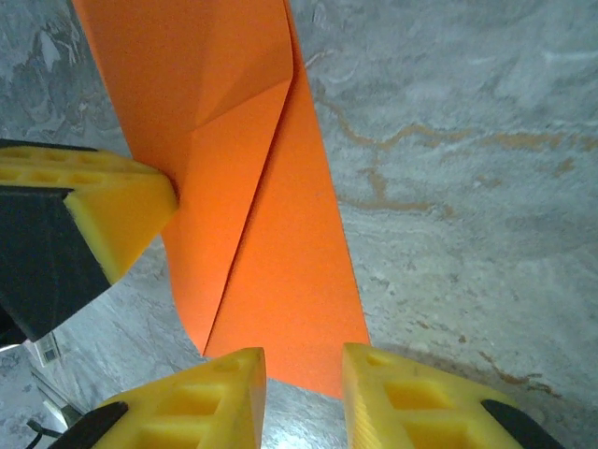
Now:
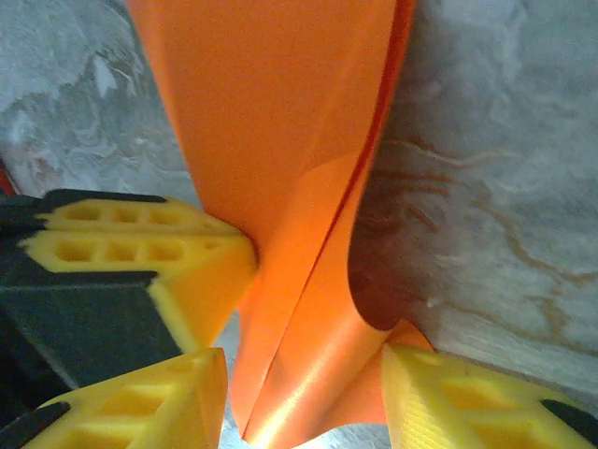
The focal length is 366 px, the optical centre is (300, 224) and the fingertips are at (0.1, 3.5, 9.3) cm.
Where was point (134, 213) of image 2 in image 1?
[63, 156]
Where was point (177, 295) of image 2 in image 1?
[94, 210]
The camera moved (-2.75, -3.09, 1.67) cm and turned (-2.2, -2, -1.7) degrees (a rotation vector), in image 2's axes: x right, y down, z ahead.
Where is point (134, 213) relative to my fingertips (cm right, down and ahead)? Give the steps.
In image 1: (63, 156)
Lens distortion: small
Corrected for the turn = (63, 156) rotated by (2.2, 2, 1.7) degrees = (81, 136)
Shift in y = 136 - 213 = -77 px
Pixels from centre = 136 - 224 = -88 px
Depth = (focal length × move down - pixels from centre × move ahead) / shift = (366 × (-3.09) - (-88) × 1.67) / (-77) = (-1130.94 - (-146.96)) / (-77) = -983.98 / (-77) = 12.8 cm
Right of the camera = (x - centre x) × depth / focal length = (134 - 300) × 12.8 / 366 = -5.8 cm
Down from the camera = (y - centre y) × depth / focal length = (213 - 224) × 12.8 / 366 = -0.4 cm
From the fingertips = (right, down, depth) - fingertips = (-5.8, -0.4, 12.8) - (0.1, 3.5, 9.3) = (-5.9, -3.9, 3.5) cm
Would closing now pinch that exact spot? no
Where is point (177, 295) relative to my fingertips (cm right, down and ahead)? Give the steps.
In image 1: (94, 210)
Lens distortion: small
Corrected for the turn = (94, 210) rotated by (2.2, 2, 1.7) degrees = (111, 190)
Shift in y = 190 - 295 = -105 px
Pixels from centre = 190 - 224 = -34 px
Depth = (focal length × move down - pixels from centre × move ahead) / shift = (366 × (-3.09) - (-34) × 1.67) / (-105) = (-1130.94 - (-56.78)) / (-105) = -1074.16 / (-105) = 10.2 cm
Right of the camera = (x - centre x) × depth / focal length = (177 - 300) × 10.2 / 366 = -3.4 cm
Down from the camera = (y - centre y) × depth / focal length = (295 - 224) × 10.2 / 366 = 2.0 cm
From the fingertips = (right, down, depth) - fingertips = (-3.4, 2.0, 10.2) - (0.1, 3.5, 9.3) = (-3.5, -1.5, 0.9) cm
Would closing now pinch that exact spot? maybe
